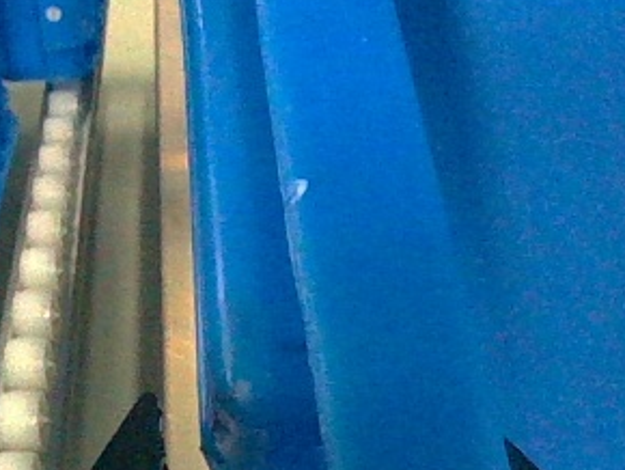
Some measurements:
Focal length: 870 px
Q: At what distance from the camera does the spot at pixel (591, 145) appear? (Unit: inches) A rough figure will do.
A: 12
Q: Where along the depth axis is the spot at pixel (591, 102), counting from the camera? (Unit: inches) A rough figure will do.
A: 12
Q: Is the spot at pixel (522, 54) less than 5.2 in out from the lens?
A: No
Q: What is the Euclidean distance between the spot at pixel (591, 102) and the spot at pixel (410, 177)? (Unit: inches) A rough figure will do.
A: 10
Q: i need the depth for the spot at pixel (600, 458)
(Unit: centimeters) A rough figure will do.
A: 24
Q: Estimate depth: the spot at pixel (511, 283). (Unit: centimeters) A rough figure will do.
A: 27
